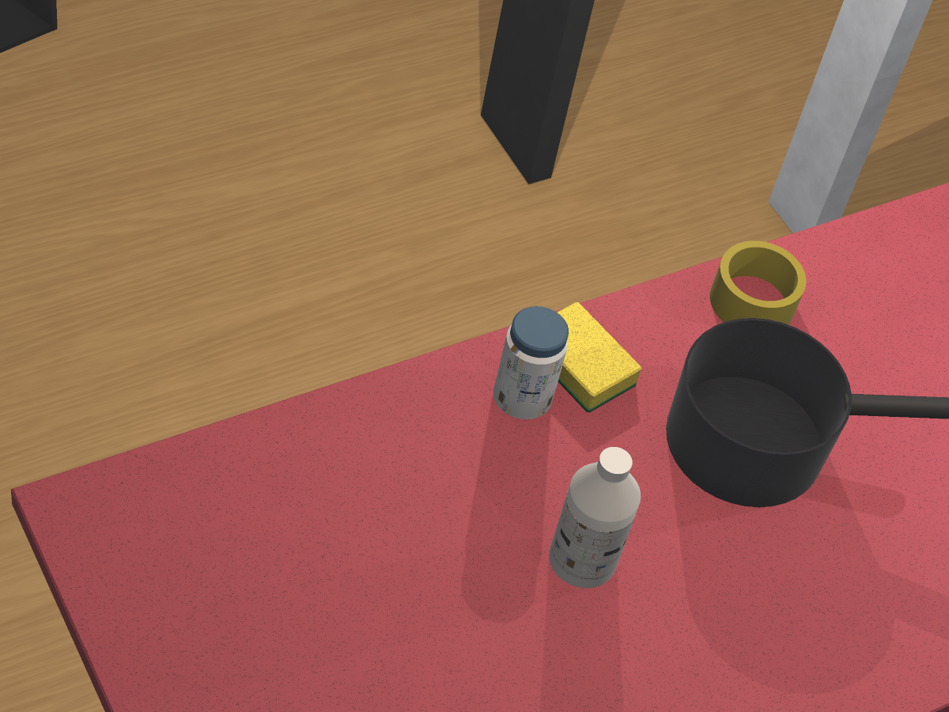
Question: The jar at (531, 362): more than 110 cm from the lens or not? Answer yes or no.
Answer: yes

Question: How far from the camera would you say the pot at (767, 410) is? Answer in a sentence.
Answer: In this image, the depth of the pot at (767, 410) is roughly 204 cm.

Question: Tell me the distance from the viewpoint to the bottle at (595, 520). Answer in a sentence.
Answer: From where the picture was taken, the bottle at (595, 520) is about 179 cm away.

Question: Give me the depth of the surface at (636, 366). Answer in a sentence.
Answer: The depth of the surface at (636, 366) is 202 cm.

